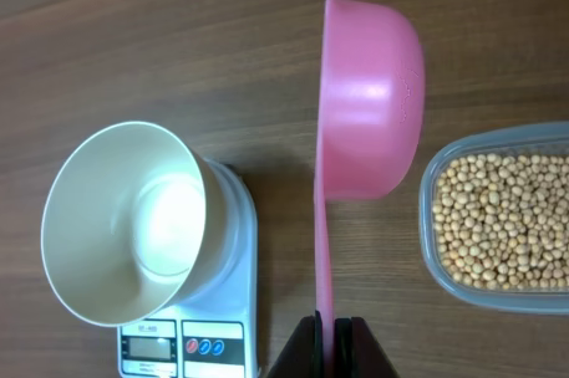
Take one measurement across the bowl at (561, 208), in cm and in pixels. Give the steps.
Physical size ≈ 12.1 cm
Edge pixels: (561, 122), (561, 312)
Size in the image = 312 - 122 = 190 px
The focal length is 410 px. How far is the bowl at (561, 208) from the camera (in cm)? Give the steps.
Depth = focal length × physical size / size in the image = 410 × 12.1 / 190 = 26.1 cm
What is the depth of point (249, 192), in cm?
40.9
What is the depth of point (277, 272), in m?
0.384
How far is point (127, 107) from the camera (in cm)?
48.4
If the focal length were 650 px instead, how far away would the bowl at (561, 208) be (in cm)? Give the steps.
Depth = focal length × physical size / size in the image = 650 × 12.1 / 190 = 41.4 cm
